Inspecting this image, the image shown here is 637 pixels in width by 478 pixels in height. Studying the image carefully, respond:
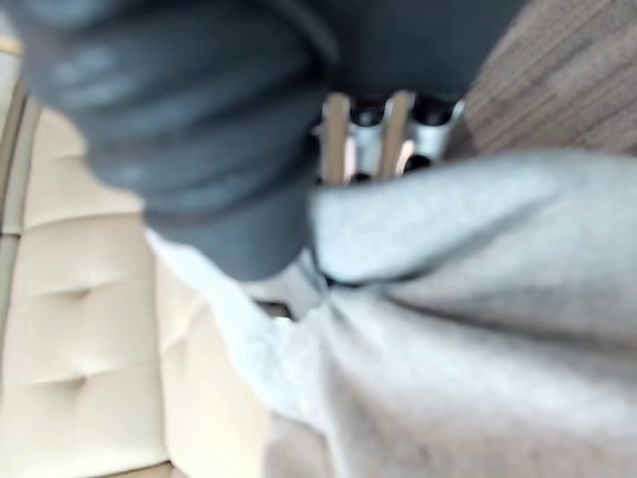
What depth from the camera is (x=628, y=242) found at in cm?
6.4

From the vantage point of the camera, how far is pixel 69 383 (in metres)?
0.67

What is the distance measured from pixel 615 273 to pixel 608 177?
21 mm

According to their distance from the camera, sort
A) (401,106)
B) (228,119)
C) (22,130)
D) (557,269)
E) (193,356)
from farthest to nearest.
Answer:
1. (22,130)
2. (193,356)
3. (401,106)
4. (557,269)
5. (228,119)

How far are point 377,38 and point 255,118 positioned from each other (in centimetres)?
3.5

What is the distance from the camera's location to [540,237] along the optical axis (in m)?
0.07

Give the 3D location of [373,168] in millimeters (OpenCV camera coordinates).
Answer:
(24, -31, 115)

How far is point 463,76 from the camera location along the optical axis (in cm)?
7.5

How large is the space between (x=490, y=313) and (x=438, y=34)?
0.06m

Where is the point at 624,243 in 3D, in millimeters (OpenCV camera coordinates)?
(68, -1, 64)

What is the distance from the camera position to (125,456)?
2.031ft

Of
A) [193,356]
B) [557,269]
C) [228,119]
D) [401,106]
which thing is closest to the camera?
[228,119]

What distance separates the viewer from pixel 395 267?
0.08m

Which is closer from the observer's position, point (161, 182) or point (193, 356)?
point (161, 182)

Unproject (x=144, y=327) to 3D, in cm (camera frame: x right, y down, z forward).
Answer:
(-40.6, 18.8, 73.8)

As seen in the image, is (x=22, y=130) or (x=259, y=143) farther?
(x=22, y=130)

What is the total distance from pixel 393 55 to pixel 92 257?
0.96 metres

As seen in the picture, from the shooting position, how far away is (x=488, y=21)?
6.1 cm

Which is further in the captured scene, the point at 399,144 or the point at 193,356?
the point at 193,356

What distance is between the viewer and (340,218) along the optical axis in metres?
0.07

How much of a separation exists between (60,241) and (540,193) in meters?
1.05

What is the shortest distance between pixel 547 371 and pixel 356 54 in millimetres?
75

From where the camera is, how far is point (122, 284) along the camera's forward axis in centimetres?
78.0
